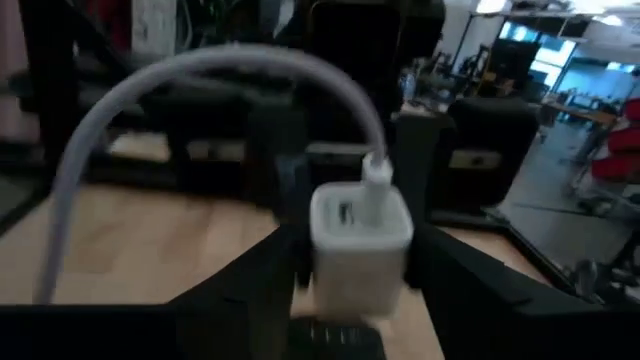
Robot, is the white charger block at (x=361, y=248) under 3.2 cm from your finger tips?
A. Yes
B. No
A
